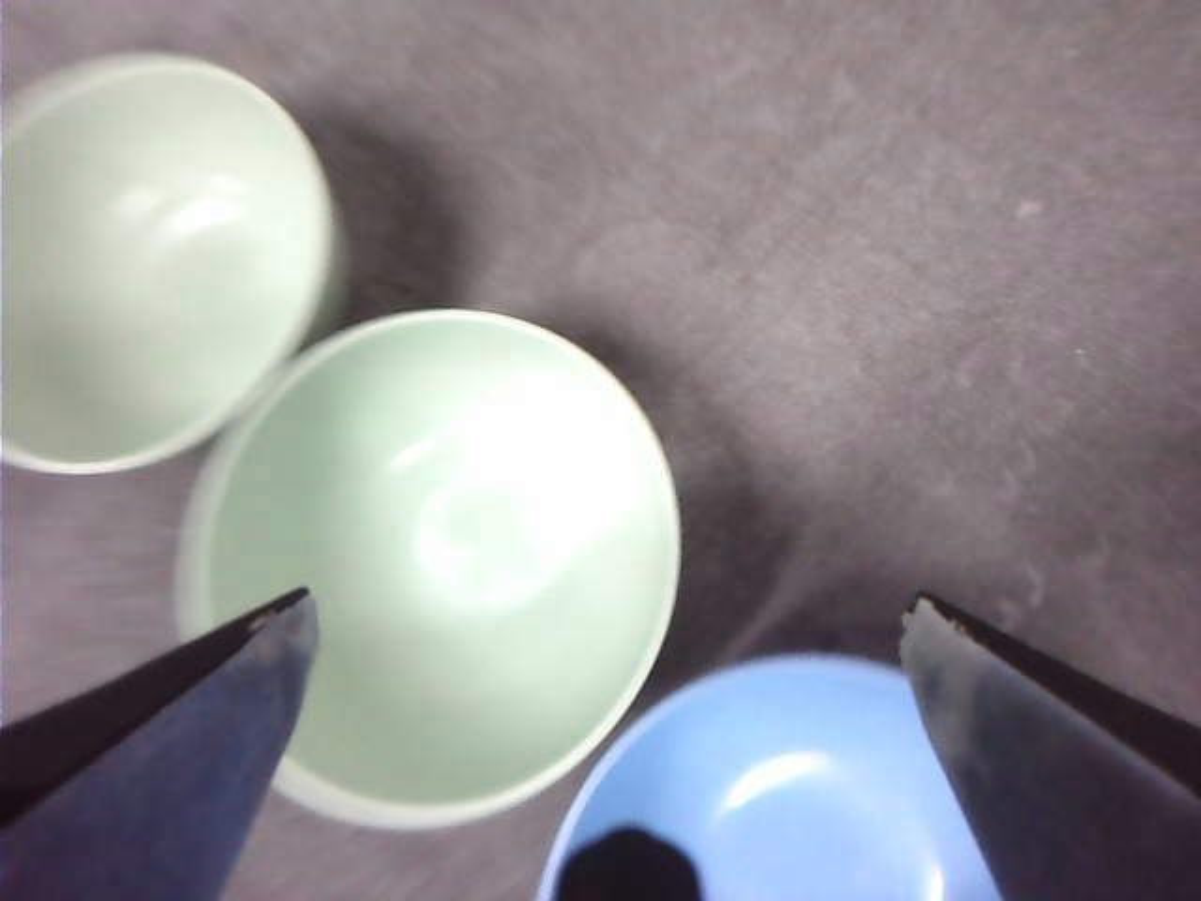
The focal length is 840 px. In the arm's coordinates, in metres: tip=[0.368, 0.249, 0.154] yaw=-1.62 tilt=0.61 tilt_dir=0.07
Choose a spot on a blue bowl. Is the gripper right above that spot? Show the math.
Blue bowl: at (790, 770)
Spot straight below the gripper: (639, 626)
Offset right in the image ≈ 0.043 m
Offset up in the image ≈ -0.040 m
Image right, in the arm's axes = (cos(yaw), sin(yaw)) = (cos(-1.62), sin(-1.62)) = (-0.049, -0.999)
Image up, in the arm's axes = (-sin(yaw), cos(yaw)) = (0.999, -0.049)
Move = offset right × image right + offset up × image up = 0.043 × (-0.049, -0.999) + (-0.040) × (0.999, -0.049) = (-0.042, -0.041) m
New position = tip + move = (0.368, 0.249) + (-0.042, -0.041) = (0.326, 0.208) m
Distance to move = √((-0.042)² + (-0.041)²) = 0.059 m
Lined up (within 0.02 m)? 0.059 ≥ 0.02, so no
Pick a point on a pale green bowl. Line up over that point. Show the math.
Pale green bowl: at (447, 470)
Spot straight below the gripper: (639, 626)
Offset right in the image ≈ -0.068 m
Offset up in the image ≈ 0.053 m
Image right, in the arm's axes = (cos(yaw), sin(yaw)) = (cos(-1.62), sin(-1.62)) = (-0.049, -0.999)
Image up, in the arm's axes = (-sin(yaw), cos(yaw)) = (0.999, -0.049)
Move = offset right × image right + offset up × image up = -0.068 × (-0.049, -0.999) + 0.053 × (0.999, -0.049) = (0.056, 0.065) m
New position = tip + move = (0.368, 0.249) + (0.056, 0.065) = (0.424, 0.314) m
Distance to move = √(0.056² + 0.065²) = 0.086 m
Lined up before the move (within 0.02 m)? 0.086 ≥ 0.02, so no
